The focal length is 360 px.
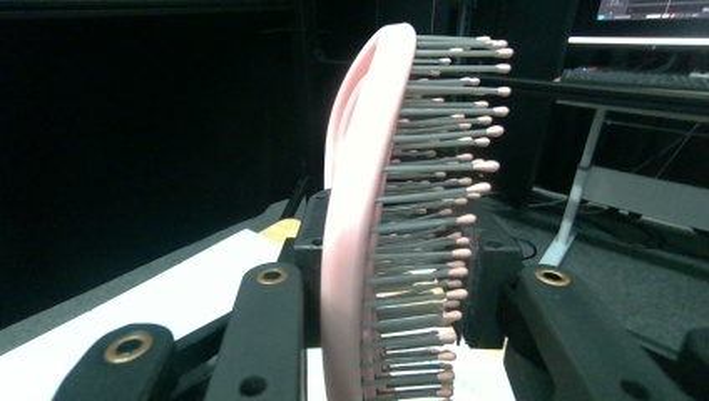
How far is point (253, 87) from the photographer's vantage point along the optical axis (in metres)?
1.416

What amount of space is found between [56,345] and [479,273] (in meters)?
0.532

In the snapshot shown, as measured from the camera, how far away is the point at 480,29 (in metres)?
1.779

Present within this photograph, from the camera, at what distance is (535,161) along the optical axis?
1538 millimetres

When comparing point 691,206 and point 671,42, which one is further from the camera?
point 691,206

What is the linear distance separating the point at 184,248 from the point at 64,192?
0.488m

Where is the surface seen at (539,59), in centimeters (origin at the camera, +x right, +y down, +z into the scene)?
(73.1, -55.5, 142.5)

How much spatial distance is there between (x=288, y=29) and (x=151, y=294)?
120.9cm

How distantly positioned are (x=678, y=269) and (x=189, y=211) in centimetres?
198.3

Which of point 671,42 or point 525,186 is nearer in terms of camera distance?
point 671,42

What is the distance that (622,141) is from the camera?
141.0cm

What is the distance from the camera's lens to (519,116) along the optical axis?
62.27 inches

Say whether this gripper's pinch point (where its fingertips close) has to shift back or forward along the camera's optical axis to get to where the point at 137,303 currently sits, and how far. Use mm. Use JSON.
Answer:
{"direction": "forward", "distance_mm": 370}

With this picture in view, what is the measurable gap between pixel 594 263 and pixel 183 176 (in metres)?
1.696

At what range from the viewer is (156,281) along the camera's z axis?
1.708 ft

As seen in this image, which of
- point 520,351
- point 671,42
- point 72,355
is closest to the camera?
point 520,351

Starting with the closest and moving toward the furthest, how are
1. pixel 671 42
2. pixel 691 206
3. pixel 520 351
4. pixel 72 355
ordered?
pixel 520 351, pixel 72 355, pixel 671 42, pixel 691 206

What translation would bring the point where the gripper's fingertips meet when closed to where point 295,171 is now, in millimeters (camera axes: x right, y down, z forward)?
(-285, -142, 1603)

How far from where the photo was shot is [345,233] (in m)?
0.066

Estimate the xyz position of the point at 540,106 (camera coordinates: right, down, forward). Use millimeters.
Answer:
(755, -379, 1460)

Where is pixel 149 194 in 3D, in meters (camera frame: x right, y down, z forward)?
(-0.713, -0.018, 1.264)

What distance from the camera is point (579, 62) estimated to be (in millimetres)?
1359

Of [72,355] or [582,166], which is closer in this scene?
[72,355]

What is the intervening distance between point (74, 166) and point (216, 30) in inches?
24.63

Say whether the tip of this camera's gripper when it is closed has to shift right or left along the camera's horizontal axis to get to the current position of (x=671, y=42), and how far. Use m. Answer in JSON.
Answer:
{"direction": "right", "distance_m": 0.994}

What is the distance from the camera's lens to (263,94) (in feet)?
4.788

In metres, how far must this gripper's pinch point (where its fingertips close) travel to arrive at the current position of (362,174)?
0.048
